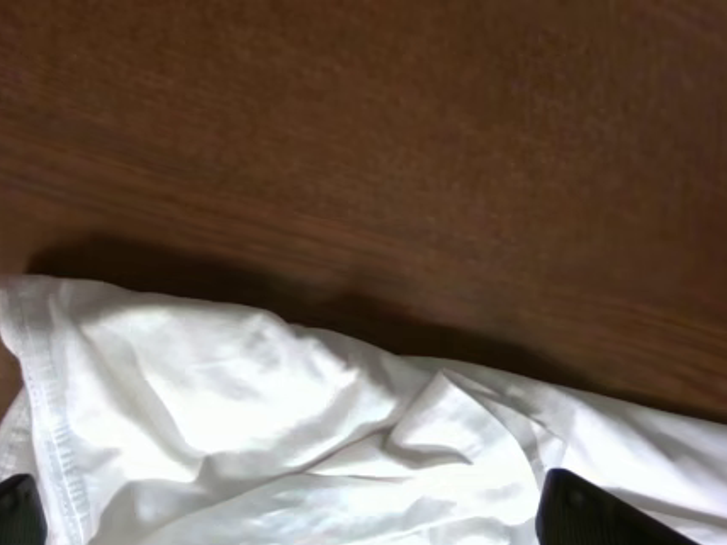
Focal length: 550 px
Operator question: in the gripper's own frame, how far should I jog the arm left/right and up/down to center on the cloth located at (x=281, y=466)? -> left 0.01 m / down 0.09 m
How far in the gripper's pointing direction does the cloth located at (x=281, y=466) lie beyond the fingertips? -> 0.11 m
